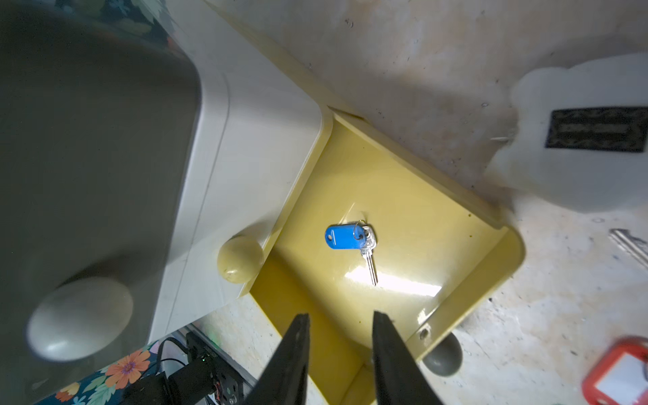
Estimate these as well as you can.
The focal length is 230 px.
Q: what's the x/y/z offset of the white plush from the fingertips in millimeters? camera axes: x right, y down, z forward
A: [112, -75, 9]
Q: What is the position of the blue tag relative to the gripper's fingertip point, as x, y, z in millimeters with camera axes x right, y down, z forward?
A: [11, -14, 132]
